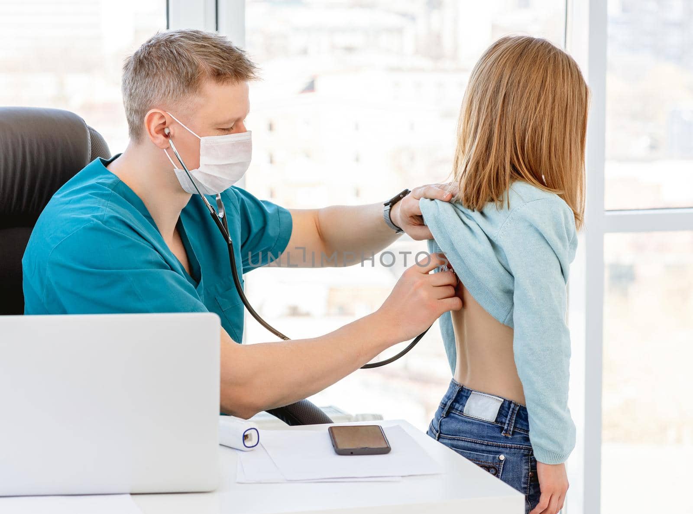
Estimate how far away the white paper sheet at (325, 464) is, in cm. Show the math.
Opposite edges: (268, 456), (425, 450)
True span across the line of sight ~ 21.6 cm
Span in the image = sqrt((425 - 268)**2 + (456 - 450)**2) = 157 px
Focal length ~ 1820 px
Distance from the camera = focal length * true span / span in the image = 1820 * 21.6 / 157 = 250.4 cm
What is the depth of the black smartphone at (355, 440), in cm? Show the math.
Opposite edges: (331, 441), (388, 440)
True span across the line of sight ~ 8.0 cm
Span in the image = sqrt((388 - 331)**2 + (441 - 440)**2) = 57 px
Distance from the camera = focal length * true span / span in the image = 1820 * 8.0 / 57 = 255.4 cm
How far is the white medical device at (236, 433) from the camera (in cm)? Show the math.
Opposite edges: (218, 433), (259, 433)
True span across the line of sight ~ 5.8 cm
Span in the image = 259 - 218 = 41 px
Distance from the camera = focal length * true span / span in the image = 1820 * 5.8 / 41 = 257.5 cm
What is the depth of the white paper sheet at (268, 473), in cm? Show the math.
Opposite edges: (236, 475), (400, 476)
True span across the line of sight ~ 22.4 cm
Span in the image = sqrt((400 - 236)**2 + (476 - 475)**2) = 164 px
Distance from the camera = focal length * true span / span in the image = 1820 * 22.4 / 164 = 248.6 cm
